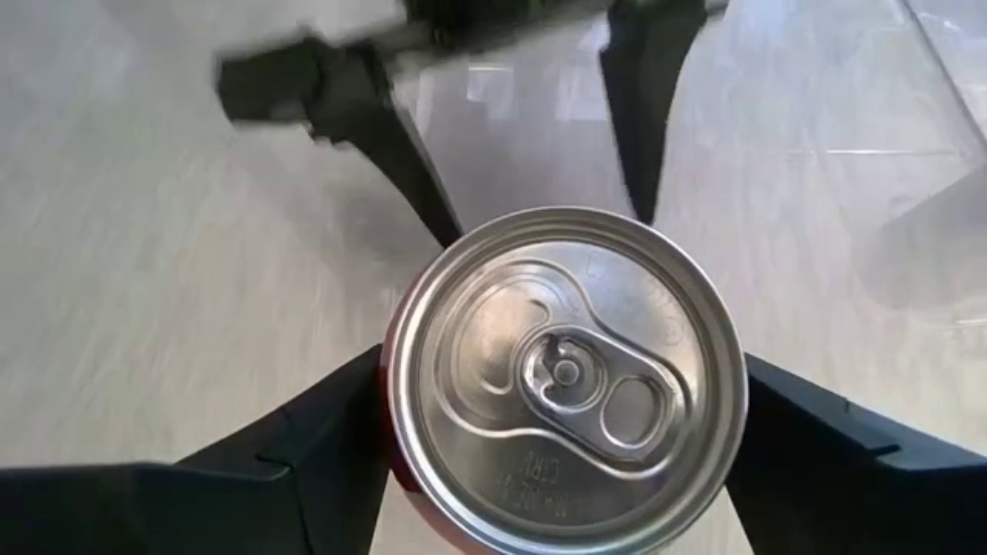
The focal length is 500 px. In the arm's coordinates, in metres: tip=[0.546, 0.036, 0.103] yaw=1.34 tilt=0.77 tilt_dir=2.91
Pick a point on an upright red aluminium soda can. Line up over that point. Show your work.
Upright red aluminium soda can: at (563, 378)
Spot straight below the gripper: (550, 363)
Gap right in the image ~ 0.002 m
Gap up in the image ~ -0.006 m
Image right, in the arm's axes = (cos(yaw), sin(yaw)) = (cos(1.34), sin(1.34)) = (0.229, 0.973)
Image up, in the arm's axes = (-sin(yaw), cos(yaw)) = (-0.973, 0.229)
Move = gap right * image right + gap up * image up = 0.002 * (0.229, 0.973) + (-0.006) * (-0.973, 0.229) = (0.006, 0.001) m
New position = tip + move = (0.546, 0.036) + (0.006, 0.001) = (0.552, 0.037) m
Distance to move = sqrt(0.006**2 + 0.001**2) = 0.006 m
Already lined up (within 0.02 m)? 0.006 < 0.02, so yes
